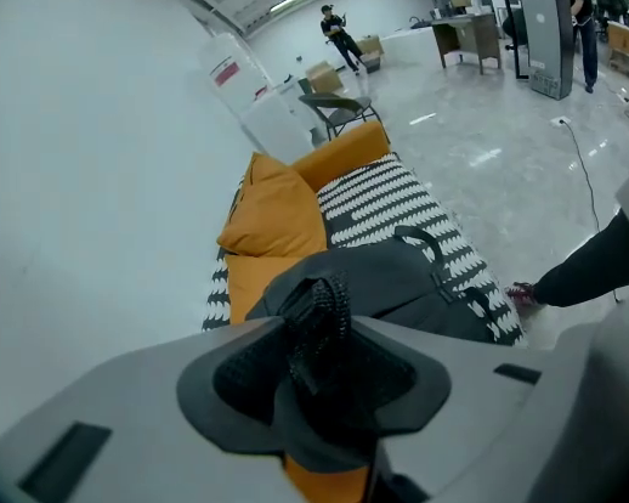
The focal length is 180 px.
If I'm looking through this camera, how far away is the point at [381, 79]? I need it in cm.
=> 259.3 cm or so.
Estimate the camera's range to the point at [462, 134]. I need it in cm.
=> About 114.2 cm from the camera.
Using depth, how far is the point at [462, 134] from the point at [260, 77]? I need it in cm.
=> About 165.6 cm.
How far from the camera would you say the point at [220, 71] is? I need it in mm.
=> About 745 mm.
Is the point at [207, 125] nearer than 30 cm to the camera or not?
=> Nope
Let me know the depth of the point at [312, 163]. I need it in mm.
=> Depth: 862 mm.
